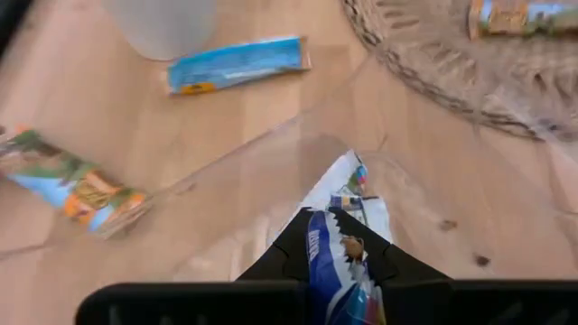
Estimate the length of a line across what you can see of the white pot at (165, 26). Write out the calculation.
Physical span ≈ 7.8 cm
Edge pixels: (121, 30), (211, 30)
Span in the image = 211 - 121 = 90 px
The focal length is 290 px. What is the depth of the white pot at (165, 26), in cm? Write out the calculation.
Depth = focal length × physical span / span in the image = 290 × 7.8 / 90 = 25.1 cm
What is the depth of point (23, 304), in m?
0.199
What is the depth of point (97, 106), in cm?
26.1
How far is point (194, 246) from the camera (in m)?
0.209
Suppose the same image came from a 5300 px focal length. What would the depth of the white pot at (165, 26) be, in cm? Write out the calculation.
Depth = focal length × physical span / span in the image = 5300 × 7.8 / 90 = 459.3 cm
